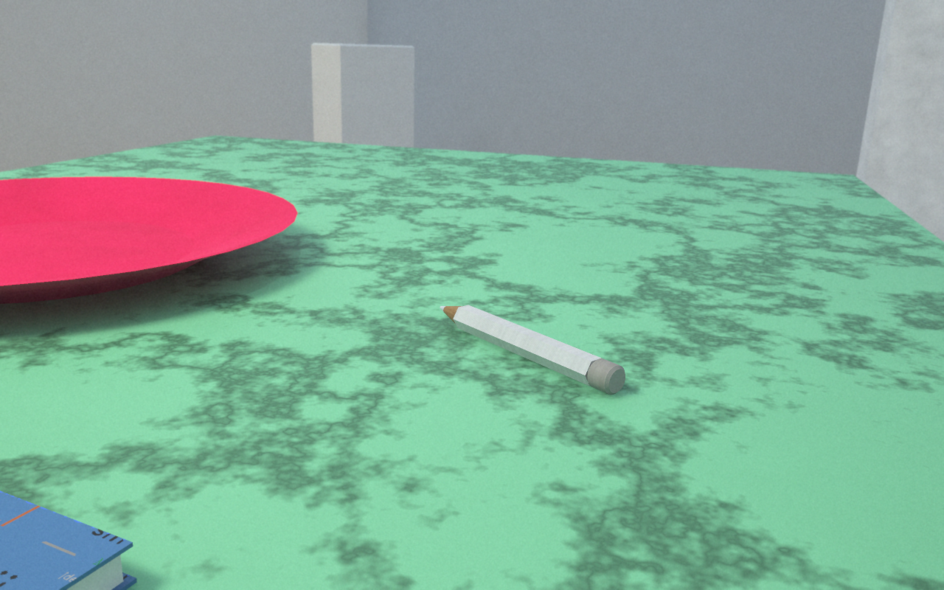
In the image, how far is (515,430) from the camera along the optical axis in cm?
23.8

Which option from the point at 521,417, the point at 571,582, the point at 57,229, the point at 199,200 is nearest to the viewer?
the point at 571,582

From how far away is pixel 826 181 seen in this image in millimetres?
736

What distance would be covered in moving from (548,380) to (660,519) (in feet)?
0.283

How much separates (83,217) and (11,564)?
362 millimetres

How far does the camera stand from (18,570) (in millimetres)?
154

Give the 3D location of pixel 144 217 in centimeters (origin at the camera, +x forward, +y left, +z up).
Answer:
(47.5, 19.3, 4.5)

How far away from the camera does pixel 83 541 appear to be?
16.4 cm

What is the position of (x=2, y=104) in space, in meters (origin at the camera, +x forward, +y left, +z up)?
(2.446, 1.426, 0.579)

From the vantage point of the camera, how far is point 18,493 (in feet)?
0.649

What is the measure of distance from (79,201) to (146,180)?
4.3cm

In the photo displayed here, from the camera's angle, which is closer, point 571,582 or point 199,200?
point 571,582

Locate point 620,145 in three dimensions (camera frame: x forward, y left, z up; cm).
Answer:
(296.9, -54.8, 55.1)

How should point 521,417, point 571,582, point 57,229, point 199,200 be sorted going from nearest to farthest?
point 571,582 < point 521,417 < point 57,229 < point 199,200

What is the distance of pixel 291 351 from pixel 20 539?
0.136 meters

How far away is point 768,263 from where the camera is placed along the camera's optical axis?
0.439 m

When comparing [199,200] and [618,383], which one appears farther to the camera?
[199,200]

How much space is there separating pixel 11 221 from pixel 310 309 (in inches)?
9.16

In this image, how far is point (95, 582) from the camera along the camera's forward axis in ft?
0.521

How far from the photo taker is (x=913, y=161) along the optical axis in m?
1.458

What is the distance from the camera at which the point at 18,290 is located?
31.3cm

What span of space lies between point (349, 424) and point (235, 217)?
0.814ft

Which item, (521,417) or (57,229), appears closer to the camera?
(521,417)
